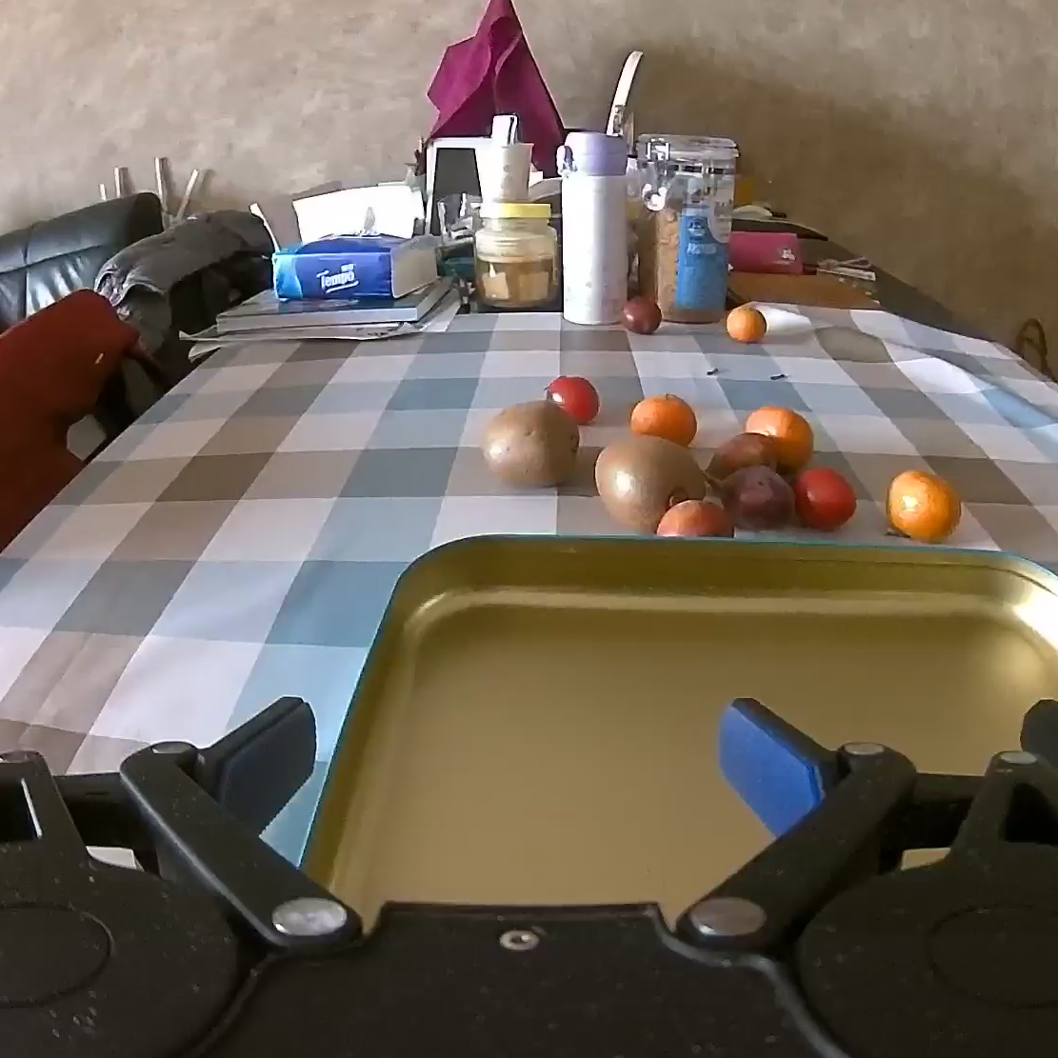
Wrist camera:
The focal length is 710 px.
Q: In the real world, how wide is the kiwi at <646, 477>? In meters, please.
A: 0.052 m
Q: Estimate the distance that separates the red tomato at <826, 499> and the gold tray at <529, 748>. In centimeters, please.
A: 21.4 cm
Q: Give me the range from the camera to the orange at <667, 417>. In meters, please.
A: 0.437 m
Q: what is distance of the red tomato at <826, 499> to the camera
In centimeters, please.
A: 35.6 cm
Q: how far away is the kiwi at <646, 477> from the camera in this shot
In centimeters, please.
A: 34.9 cm
